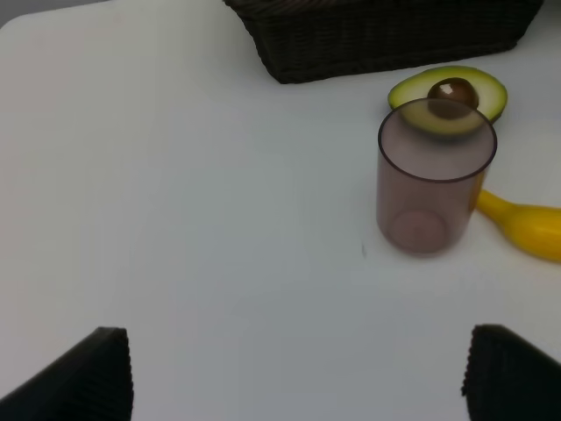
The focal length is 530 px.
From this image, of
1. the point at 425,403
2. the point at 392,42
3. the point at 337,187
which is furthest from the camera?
the point at 392,42

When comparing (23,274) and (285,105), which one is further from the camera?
(285,105)

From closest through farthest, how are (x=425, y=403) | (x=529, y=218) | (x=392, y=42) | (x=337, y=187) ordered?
(x=425, y=403) < (x=529, y=218) < (x=337, y=187) < (x=392, y=42)

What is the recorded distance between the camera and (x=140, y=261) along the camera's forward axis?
0.381m

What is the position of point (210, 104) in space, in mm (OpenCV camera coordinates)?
(-61, -91, 472)

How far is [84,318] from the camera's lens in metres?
0.358

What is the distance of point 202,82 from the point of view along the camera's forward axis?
19.21 inches

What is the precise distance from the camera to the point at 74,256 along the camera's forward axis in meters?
0.386

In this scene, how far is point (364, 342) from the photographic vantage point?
33.8cm

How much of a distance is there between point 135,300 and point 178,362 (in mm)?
55

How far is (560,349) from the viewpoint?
0.325 metres

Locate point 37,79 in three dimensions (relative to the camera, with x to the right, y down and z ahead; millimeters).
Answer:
(-226, -119, 502)

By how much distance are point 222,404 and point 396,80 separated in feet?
1.026

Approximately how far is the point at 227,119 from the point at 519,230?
24.6 cm

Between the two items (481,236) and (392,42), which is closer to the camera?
(481,236)

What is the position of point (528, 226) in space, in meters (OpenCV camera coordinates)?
(0.162, 0.013, 0.351)

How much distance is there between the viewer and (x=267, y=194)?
0.411m

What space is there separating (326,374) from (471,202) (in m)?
0.137

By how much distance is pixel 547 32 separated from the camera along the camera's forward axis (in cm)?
50.5

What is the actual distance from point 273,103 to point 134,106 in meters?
0.124

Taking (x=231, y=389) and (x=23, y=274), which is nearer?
(x=231, y=389)

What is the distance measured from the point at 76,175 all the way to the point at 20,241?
67 mm

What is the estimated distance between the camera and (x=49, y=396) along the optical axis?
8.4 cm
